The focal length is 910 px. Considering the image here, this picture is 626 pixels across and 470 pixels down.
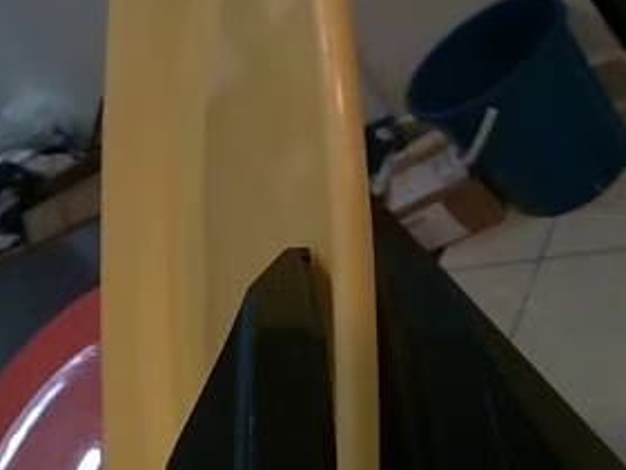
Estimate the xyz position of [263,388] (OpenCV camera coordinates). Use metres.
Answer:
(-0.004, 0.013, 0.076)

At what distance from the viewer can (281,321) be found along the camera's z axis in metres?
0.09

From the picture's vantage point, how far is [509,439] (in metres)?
0.07

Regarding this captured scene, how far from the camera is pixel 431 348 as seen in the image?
8.1 cm

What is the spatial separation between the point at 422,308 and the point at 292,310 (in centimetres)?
1.2

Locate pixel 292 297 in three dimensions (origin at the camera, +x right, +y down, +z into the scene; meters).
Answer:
(-0.002, 0.006, 0.090)

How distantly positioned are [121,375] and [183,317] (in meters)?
0.03

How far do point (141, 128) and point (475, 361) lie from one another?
146mm

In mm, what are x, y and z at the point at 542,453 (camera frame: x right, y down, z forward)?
(18, 17, 77)

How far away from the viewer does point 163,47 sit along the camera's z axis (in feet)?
0.64

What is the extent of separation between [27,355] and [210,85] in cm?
47.0

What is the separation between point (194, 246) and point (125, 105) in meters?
0.04

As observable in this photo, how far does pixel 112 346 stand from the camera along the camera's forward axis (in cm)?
22.1

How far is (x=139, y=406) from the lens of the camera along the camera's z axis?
0.709 feet

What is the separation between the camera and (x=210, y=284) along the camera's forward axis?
186 millimetres

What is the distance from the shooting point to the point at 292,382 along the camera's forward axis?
7.8 cm

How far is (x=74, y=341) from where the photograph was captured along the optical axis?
578mm
